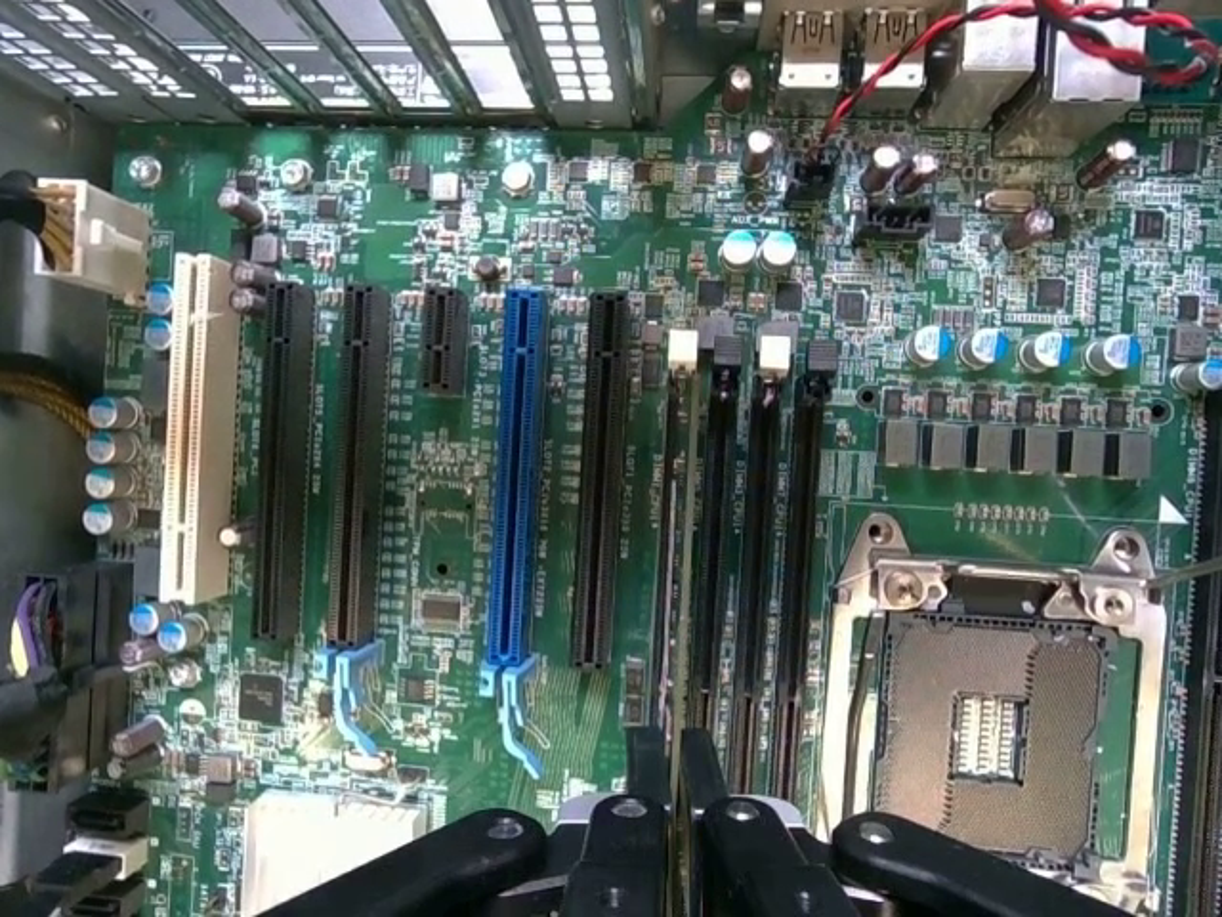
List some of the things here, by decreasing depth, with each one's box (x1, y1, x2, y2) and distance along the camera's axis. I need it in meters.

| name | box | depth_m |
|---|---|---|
| white plastic connector | [65, 835, 149, 881] | 0.196 |
| white plastic connector | [158, 254, 241, 604] | 0.185 |
| black cable connector | [15, 852, 122, 917] | 0.184 |
| white plastic connector | [34, 178, 151, 304] | 0.181 |
| green motherboard | [115, 97, 1222, 917] | 0.178 |
| white plastic connector | [666, 329, 699, 373] | 0.167 |
| white plastic connector | [758, 334, 792, 380] | 0.165 |

